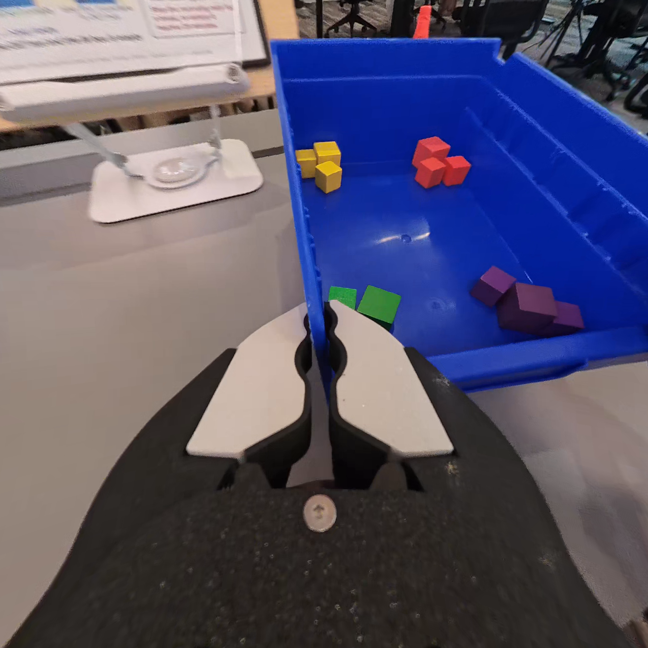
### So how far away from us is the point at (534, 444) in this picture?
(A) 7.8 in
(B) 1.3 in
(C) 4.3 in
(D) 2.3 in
(A) 7.8 in

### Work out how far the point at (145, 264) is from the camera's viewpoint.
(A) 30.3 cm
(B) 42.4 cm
(A) 30.3 cm

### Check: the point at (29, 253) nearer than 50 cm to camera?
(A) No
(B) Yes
(B) Yes

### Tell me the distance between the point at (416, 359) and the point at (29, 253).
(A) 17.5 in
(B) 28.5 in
(A) 17.5 in

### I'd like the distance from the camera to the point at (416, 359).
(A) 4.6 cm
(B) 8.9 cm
(B) 8.9 cm

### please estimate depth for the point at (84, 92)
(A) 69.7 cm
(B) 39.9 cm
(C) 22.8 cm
(C) 22.8 cm

